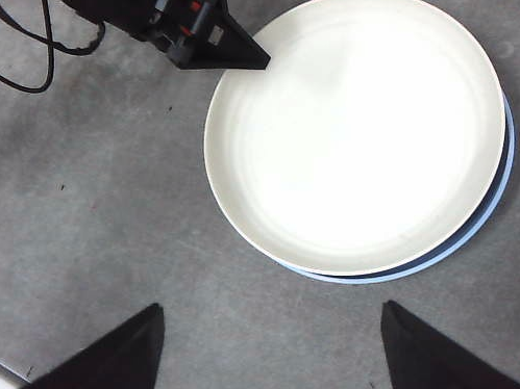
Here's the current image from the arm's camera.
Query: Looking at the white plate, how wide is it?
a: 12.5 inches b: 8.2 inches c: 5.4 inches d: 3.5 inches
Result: b
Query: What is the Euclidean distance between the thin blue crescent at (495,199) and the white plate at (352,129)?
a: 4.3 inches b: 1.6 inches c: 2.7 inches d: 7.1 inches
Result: a
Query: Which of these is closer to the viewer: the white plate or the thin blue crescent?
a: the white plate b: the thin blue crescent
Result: b
